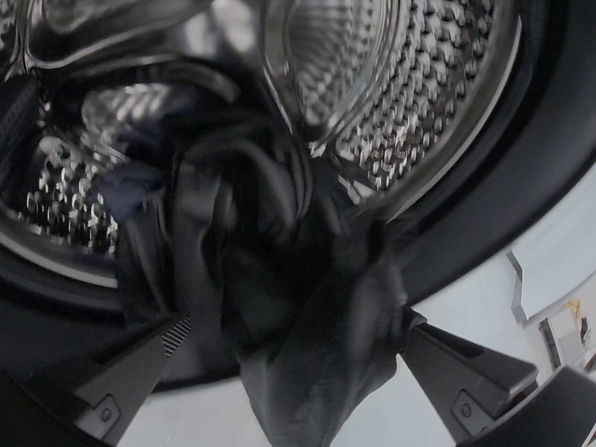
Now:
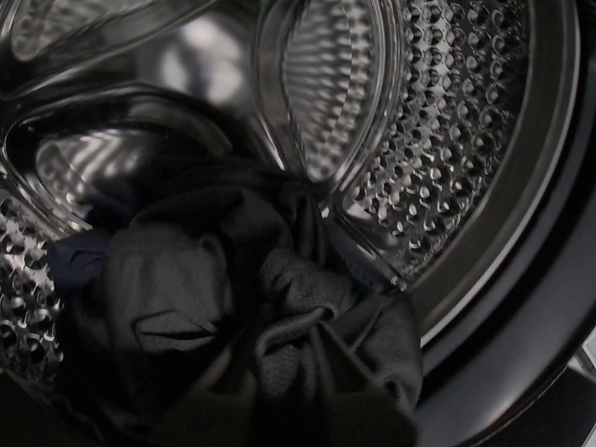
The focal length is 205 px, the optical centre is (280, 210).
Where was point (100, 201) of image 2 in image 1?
[134, 137]
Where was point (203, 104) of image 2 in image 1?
[219, 65]
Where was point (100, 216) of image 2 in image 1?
[135, 151]
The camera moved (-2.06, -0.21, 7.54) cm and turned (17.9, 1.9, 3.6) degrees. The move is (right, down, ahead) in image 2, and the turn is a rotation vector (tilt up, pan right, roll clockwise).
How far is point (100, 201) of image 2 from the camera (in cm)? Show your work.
In image 1: (134, 137)
Lens distortion: too large to triangulate
Depth by eye ≈ 18.1 cm
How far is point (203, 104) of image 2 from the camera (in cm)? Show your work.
In image 1: (219, 65)
Lens distortion: too large to triangulate
Depth by eye ≈ 16.2 cm
